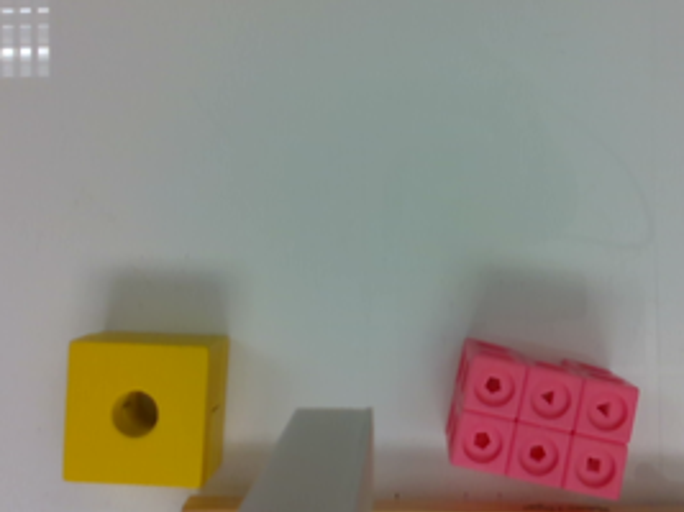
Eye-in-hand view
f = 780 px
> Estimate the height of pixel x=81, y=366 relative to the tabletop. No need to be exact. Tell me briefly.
It's 27 millimetres up.
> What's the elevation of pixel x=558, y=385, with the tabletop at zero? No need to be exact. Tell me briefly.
Its height is 36 millimetres.
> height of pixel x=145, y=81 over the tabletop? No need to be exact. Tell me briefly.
Its height is 0 millimetres.
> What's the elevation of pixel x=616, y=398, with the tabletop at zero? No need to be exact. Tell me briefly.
Its height is 37 millimetres.
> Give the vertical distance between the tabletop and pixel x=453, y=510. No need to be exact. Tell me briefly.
Its height is 17 millimetres.
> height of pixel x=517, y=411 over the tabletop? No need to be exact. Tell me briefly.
Its height is 37 millimetres.
